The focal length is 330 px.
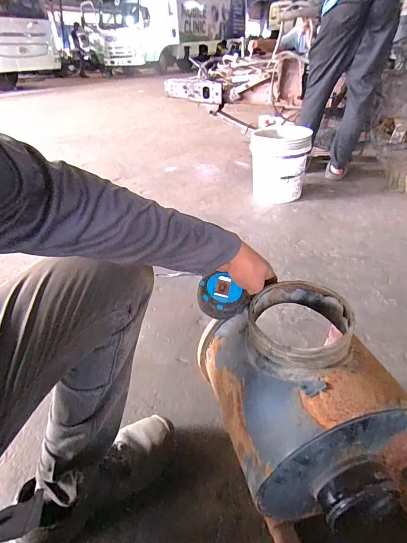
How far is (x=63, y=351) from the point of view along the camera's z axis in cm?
41.7

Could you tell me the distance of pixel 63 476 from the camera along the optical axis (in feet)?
1.67

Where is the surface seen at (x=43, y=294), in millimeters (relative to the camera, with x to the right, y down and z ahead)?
(-199, 29, 411)

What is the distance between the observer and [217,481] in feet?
2.06

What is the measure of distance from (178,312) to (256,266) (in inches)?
23.04

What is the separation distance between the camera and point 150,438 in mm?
646

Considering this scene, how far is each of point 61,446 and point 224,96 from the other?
8.086 feet

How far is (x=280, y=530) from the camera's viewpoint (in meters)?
0.53

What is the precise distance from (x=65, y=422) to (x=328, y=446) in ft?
1.23

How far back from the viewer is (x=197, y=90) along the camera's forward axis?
240.8 cm

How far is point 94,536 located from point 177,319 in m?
0.57

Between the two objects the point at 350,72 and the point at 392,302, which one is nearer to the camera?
the point at 392,302

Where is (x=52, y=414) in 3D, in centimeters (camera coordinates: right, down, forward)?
(-23.4, 22.1, 51.0)

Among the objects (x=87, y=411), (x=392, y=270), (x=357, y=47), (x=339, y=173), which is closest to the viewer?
(x=87, y=411)

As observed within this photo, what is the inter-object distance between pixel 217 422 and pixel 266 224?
106.6cm

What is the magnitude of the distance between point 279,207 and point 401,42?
1234 millimetres

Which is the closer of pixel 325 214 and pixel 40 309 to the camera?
pixel 40 309

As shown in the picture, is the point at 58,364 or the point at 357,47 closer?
the point at 58,364

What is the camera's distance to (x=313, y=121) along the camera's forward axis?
219.9cm

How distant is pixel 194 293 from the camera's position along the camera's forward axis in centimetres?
113.4

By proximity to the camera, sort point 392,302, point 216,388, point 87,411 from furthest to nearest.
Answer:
point 392,302, point 216,388, point 87,411

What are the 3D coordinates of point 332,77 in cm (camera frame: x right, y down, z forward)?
(72.8, -109.7, 186.0)

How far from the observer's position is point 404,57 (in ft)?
6.35
